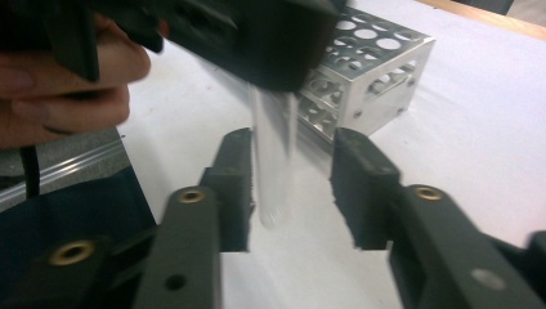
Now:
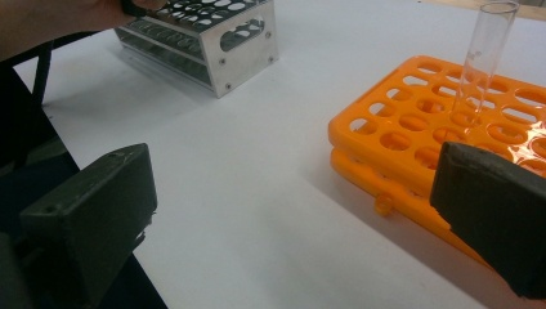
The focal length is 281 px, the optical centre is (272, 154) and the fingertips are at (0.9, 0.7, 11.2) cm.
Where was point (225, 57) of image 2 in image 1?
[363, 109]
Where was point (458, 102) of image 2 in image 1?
out of view
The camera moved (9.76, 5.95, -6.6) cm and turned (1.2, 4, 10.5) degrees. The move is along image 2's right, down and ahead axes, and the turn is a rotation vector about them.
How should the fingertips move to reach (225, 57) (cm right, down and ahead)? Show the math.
Match in image 1: (363, 109)
Lens distortion: small
Corrected for the turn = (363, 109) rotated by (-1.2, -4, -10.5) degrees = (333, 102)
Parallax in x = 333 - 225 = 108 px
Pixels from centre = 333 - 272 = 61 px
Depth = (focal length * move right - pixels from centre * move ahead) / parallax = (281 * 9.76 - 61 * (-6.6)) / 108 = (2742.56 - (-402.6)) / 108 = 3145.16 / 108 = 29.1 cm
Right of the camera = (x - centre x) * depth / focal length = (225 - 272) * 29.1 / 281 = -4.9 cm
Down from the camera = (y - centre y) * depth / focal length = (57 - 154) * 29.1 / 281 = -10.0 cm
Offset = (right, down, depth) - fingertips = (-4.9, -10.0, 29.1) - (0.9, 0.7, 11.2) = (-5.8, -10.7, 17.9) cm
Between the fingers? no
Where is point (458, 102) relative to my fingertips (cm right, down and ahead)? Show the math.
Match in image 1: out of view, so can't triangulate
Depth ≈ 17.2 cm
Right of the camera = (x - centre x) * depth / focal length = (458 - 272) * 17.2 / 281 = 11.4 cm
Down from the camera = (y - centre y) * depth / focal length = (102 - 154) * 17.2 / 281 = -3.2 cm
Offset = (right, down, depth) - fingertips = (11.4, -3.2, 17.2) - (0.9, 0.7, 11.2) = (10.5, -3.9, 6.0) cm
Between the fingers? no
